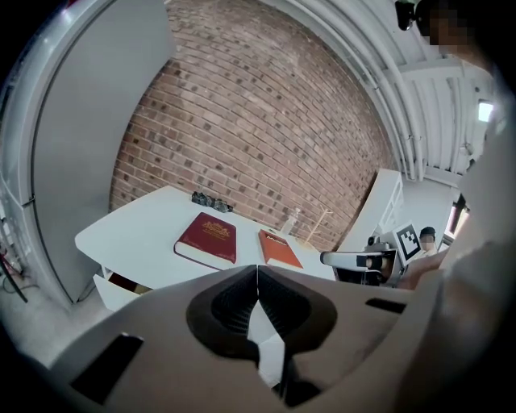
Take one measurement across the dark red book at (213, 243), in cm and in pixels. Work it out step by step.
Physical size ≈ 15.6 cm
Endpoints: (185, 230), (236, 254)
Size in the image = √((236 - 185)² + (254 - 230)²) = 56 px
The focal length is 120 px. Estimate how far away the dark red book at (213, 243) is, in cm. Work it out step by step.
Depth = focal length · physical size / size in the image = 120 · 15.6 / 56 = 33.4 cm
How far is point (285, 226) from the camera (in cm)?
89.1
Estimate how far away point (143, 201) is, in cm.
36.7
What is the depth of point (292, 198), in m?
0.910
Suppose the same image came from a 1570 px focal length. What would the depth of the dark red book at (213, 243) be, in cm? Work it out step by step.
Depth = focal length · physical size / size in the image = 1570 · 15.6 / 56 = 437.4 cm
